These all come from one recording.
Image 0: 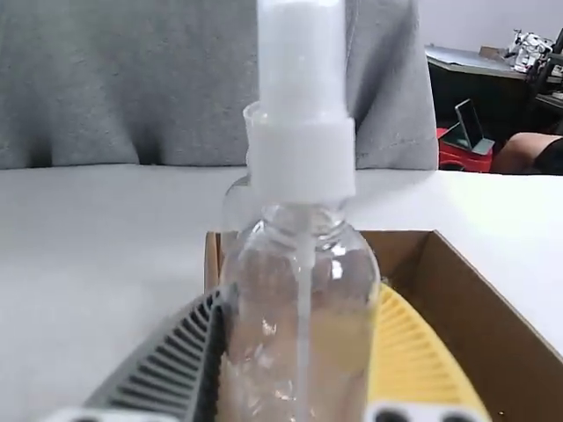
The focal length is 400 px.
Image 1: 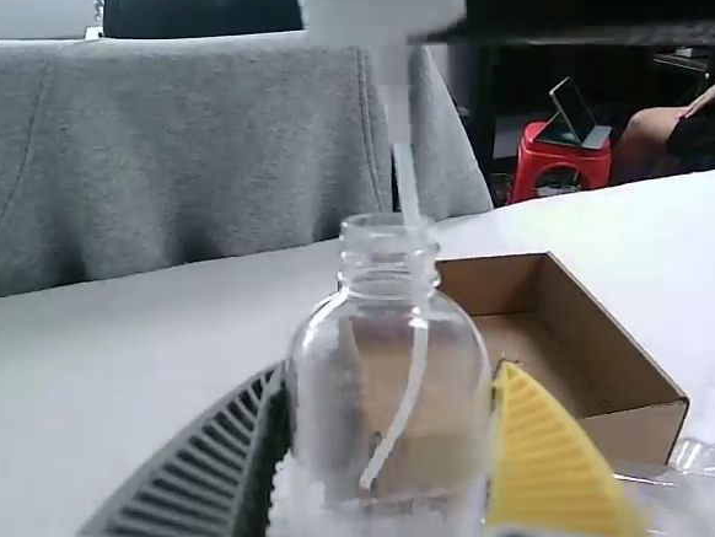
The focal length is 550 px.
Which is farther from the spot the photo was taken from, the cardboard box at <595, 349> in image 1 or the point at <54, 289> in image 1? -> point at <54, 289> in image 1
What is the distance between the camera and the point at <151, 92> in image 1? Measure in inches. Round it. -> 16
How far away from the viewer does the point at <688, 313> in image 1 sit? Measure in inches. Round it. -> 16
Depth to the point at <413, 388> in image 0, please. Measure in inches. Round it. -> 3
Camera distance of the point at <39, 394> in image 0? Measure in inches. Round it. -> 8
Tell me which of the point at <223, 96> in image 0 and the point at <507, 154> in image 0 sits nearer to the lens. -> point at <223, 96> in image 0
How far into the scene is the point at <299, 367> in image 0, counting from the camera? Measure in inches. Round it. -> 4
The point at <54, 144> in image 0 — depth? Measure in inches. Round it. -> 15
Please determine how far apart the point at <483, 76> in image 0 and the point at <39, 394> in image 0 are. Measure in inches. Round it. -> 78
